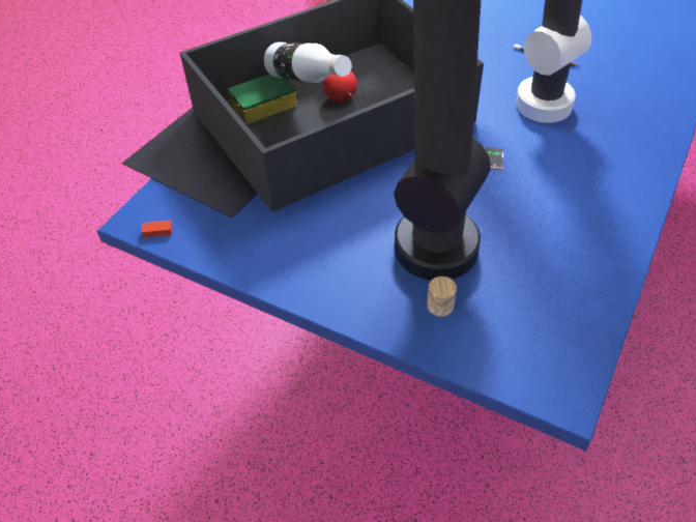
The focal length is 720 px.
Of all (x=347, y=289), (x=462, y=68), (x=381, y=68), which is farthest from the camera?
(x=381, y=68)

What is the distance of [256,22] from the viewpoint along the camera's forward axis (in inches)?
110.13

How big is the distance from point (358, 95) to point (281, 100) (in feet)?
0.47

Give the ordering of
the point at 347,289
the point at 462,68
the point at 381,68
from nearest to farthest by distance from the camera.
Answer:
the point at 462,68, the point at 347,289, the point at 381,68

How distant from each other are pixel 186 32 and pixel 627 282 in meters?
2.22

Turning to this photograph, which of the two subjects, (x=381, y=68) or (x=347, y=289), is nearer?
(x=347, y=289)

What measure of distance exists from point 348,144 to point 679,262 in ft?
4.16

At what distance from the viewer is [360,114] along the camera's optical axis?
3.528 feet

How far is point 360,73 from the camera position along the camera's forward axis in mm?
1338

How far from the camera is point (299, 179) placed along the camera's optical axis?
1097 mm

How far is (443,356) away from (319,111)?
541 mm

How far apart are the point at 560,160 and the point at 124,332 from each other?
3.951 feet

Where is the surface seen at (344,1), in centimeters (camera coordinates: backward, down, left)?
(-129.0, -46.7, 0.6)

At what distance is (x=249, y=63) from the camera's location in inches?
49.93

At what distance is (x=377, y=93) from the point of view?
129.6 cm

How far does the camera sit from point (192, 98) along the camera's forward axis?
4.104 feet

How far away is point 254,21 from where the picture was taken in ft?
9.20

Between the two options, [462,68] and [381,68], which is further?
[381,68]

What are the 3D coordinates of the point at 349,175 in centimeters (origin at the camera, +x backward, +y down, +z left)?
(-115.4, -13.8, -0.3)

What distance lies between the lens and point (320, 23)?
4.243 ft

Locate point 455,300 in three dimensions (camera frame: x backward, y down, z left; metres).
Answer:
(-0.994, 0.056, -0.150)

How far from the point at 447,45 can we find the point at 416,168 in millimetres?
188
